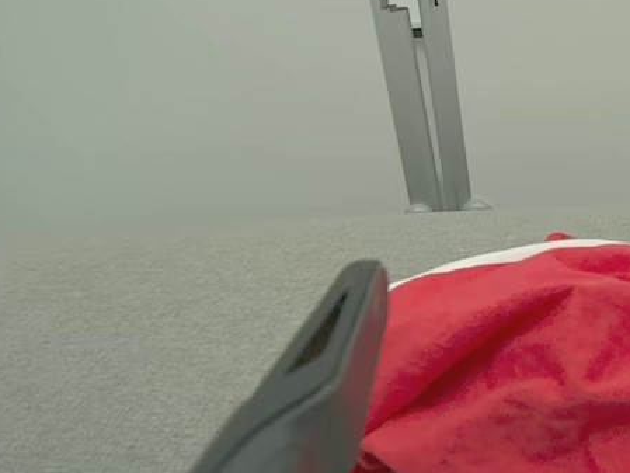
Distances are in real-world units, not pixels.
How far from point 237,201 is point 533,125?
0.381m

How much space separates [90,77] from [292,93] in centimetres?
24.6

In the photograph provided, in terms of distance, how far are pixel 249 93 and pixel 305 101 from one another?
66 mm

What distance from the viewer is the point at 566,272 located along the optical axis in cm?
19.2

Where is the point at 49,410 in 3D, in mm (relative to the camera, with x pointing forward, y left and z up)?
(373, 123, -83)

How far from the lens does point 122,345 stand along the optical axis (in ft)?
1.346

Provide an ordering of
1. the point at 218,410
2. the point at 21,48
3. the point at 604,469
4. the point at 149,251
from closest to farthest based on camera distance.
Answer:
the point at 604,469 → the point at 218,410 → the point at 149,251 → the point at 21,48

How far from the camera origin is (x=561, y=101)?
2.320 feet

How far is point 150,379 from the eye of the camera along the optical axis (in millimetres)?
375

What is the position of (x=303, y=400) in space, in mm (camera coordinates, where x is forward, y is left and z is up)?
(85, 1, -19)

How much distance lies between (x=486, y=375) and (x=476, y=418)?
0.016m

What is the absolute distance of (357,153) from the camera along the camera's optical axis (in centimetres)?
82.1

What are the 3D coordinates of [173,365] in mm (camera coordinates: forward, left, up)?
(381, 69, -66)

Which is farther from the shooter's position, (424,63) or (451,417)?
(424,63)

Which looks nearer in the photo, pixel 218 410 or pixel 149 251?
pixel 218 410

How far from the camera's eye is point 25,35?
0.898 metres

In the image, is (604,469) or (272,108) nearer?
(604,469)

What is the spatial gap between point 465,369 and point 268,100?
2.173 feet

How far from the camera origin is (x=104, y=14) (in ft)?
2.786

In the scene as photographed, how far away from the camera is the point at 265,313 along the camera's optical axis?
0.404 meters

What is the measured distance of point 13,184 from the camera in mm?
1014

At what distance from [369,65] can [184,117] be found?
240mm

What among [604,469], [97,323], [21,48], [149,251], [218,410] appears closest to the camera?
[604,469]
